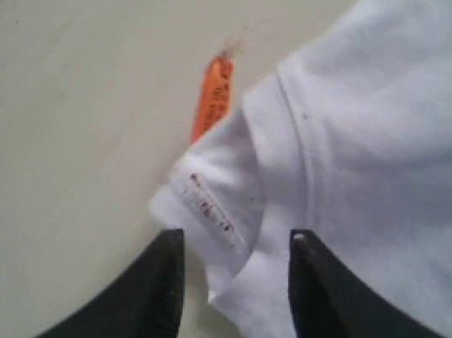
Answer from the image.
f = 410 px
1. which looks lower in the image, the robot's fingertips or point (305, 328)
point (305, 328)
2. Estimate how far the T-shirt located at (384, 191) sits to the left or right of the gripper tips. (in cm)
right 6.0cm
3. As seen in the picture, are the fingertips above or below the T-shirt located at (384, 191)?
below
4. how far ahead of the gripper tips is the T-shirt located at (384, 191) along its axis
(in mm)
54mm
